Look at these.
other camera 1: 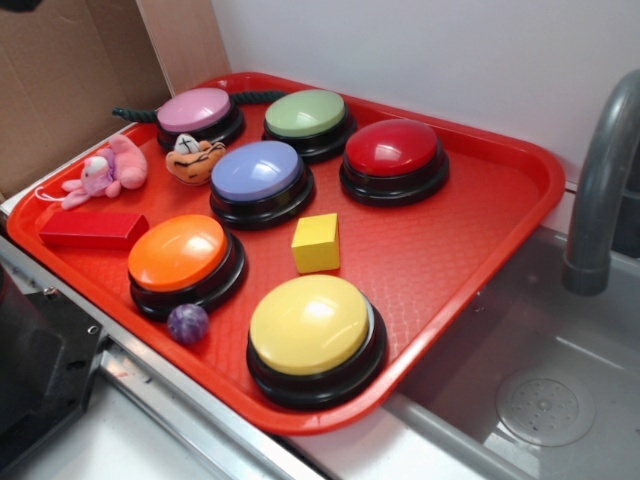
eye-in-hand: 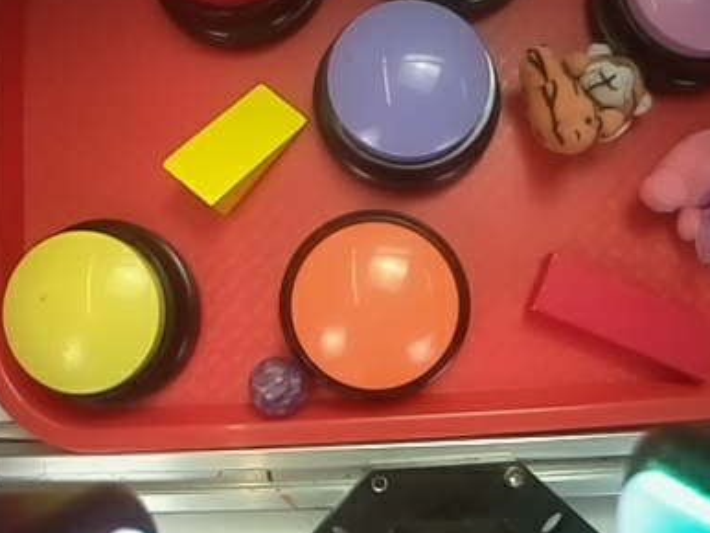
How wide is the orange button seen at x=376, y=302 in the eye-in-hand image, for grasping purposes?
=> 81 mm
